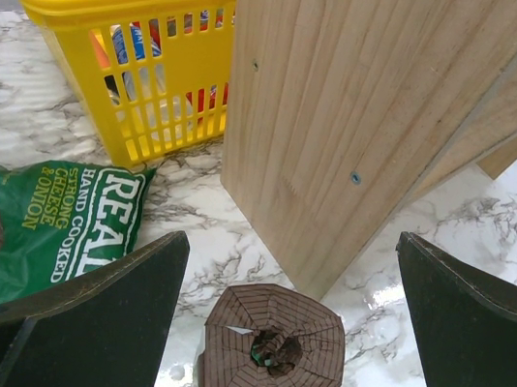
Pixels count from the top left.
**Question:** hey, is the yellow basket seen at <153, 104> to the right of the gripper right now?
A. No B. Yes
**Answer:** A

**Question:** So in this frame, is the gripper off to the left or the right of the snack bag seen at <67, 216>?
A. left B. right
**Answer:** B

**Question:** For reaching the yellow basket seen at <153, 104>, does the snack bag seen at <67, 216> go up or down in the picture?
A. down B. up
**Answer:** B

